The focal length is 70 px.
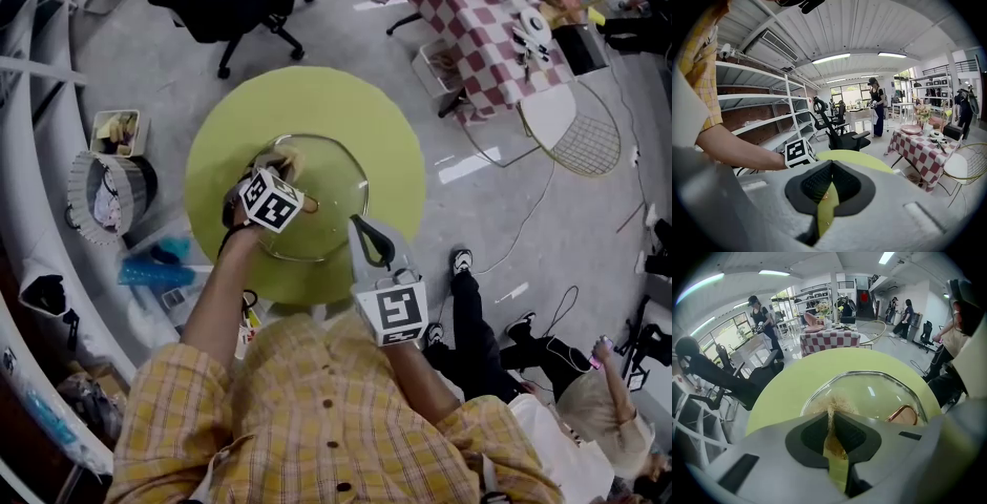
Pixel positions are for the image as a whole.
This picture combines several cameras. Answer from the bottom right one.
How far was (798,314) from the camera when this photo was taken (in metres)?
3.235

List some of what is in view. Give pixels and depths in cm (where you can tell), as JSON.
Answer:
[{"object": "lid", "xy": [873, 389], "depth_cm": 17.3}, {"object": "copper handle", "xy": [902, 414]}]

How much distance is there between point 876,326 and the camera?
10.538ft

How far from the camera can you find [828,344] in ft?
2.489

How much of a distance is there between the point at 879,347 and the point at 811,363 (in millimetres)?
2271

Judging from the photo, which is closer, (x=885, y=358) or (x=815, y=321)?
(x=885, y=358)

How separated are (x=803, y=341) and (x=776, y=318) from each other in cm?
594.6

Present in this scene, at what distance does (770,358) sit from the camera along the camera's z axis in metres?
0.517

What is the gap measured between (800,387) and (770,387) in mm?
107

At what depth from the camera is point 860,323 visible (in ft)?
10.561

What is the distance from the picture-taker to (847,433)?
0.242 feet

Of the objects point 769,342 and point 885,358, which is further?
point 769,342

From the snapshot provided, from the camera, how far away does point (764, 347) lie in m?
1.206

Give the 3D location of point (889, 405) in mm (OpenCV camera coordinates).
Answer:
(140, 70, 141)

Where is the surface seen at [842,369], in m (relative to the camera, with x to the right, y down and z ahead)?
(0.037, -0.023, 0.229)

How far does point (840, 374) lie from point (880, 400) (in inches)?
4.77

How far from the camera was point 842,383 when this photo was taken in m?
0.190

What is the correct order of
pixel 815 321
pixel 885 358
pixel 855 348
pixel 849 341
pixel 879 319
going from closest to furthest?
1. pixel 885 358
2. pixel 855 348
3. pixel 849 341
4. pixel 815 321
5. pixel 879 319
